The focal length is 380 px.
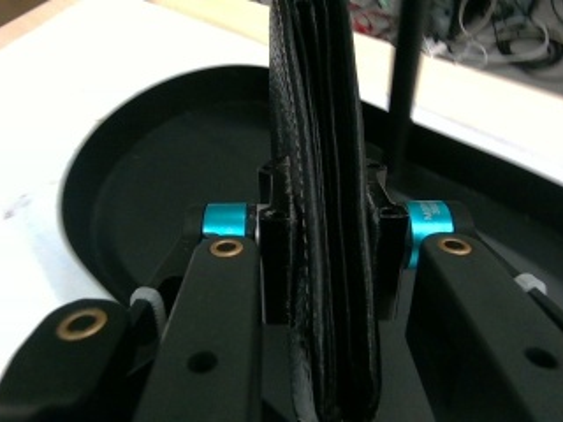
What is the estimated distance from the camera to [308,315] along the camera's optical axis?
0.088 m

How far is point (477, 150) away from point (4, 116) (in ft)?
1.077

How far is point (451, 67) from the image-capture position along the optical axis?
246mm

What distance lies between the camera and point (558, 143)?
200mm

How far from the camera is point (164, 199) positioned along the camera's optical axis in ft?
0.709

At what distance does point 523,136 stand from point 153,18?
12.26 inches

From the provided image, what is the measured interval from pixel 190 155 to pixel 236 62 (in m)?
0.096

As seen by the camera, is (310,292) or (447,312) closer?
(447,312)

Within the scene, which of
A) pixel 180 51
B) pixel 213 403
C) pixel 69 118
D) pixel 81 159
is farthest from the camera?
pixel 180 51

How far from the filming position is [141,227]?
0.680 feet

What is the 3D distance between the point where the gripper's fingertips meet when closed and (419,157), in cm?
10.7

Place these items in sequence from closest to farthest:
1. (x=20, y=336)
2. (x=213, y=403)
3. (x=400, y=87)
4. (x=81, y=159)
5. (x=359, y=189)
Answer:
(x=213, y=403)
(x=359, y=189)
(x=400, y=87)
(x=20, y=336)
(x=81, y=159)

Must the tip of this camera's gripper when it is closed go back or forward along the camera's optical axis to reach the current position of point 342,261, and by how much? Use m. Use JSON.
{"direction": "back", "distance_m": 0.027}

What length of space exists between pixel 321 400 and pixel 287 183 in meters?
0.052

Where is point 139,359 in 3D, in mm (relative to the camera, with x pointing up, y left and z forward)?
(-25, 24, 64)

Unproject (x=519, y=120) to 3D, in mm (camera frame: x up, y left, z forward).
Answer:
(51, -135, 213)

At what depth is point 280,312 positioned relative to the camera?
3.73 inches

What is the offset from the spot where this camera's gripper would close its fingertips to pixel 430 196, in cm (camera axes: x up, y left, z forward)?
(1.4, -6.4, 7.8)

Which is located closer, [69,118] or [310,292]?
[310,292]

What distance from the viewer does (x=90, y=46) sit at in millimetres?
333

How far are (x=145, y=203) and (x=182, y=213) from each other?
2.5cm

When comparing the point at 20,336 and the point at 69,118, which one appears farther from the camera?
the point at 69,118

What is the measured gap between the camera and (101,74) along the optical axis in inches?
12.03

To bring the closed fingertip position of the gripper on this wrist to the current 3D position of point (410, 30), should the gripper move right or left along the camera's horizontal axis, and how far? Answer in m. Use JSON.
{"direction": "right", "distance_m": 0.036}

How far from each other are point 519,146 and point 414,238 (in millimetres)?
156

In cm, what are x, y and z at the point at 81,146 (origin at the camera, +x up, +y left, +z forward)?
(3.7, 11.6, 22.3)

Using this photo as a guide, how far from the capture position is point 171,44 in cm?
31.3
